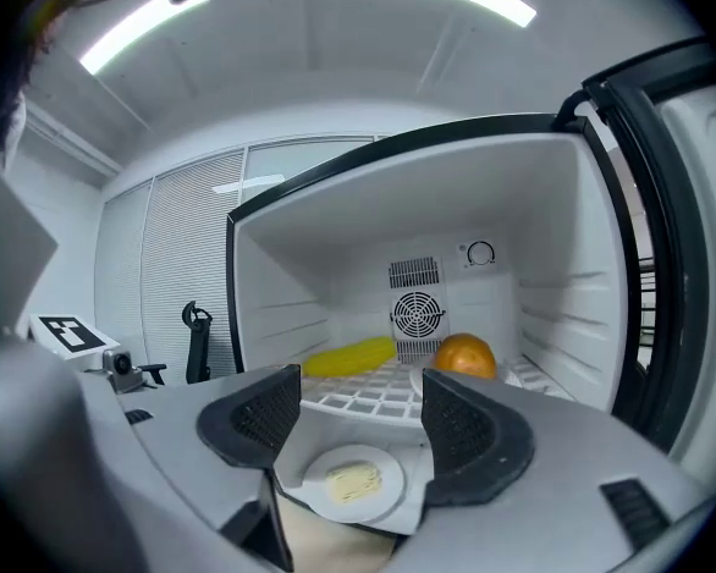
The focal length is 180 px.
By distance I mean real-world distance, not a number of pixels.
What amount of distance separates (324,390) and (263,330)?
11.7cm

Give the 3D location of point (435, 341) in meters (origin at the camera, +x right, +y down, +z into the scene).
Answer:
(0.134, 0.096, 0.299)

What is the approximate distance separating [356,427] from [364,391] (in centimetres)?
18.2

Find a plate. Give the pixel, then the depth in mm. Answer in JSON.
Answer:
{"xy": [416, 379], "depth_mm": 215}

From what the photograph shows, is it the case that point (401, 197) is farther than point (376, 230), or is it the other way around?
point (376, 230)

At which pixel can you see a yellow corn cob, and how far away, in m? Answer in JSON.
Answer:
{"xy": [350, 357], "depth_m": 0.291}

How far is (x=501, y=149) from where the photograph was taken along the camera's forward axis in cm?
9.6

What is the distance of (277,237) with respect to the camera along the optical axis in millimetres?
234

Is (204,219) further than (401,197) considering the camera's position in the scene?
Yes

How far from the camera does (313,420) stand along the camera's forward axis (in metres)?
0.269

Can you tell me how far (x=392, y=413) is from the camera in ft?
0.569

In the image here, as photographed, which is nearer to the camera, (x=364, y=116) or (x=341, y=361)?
(x=341, y=361)

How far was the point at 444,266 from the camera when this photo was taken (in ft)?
0.974

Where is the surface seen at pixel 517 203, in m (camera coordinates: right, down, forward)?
(0.184, -0.095, 0.161)

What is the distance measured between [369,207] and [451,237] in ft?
0.578

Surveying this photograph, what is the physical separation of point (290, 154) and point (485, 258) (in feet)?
5.193

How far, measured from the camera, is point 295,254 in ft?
0.938

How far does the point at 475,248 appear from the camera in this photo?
10.75 inches

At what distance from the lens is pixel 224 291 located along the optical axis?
111.9 centimetres
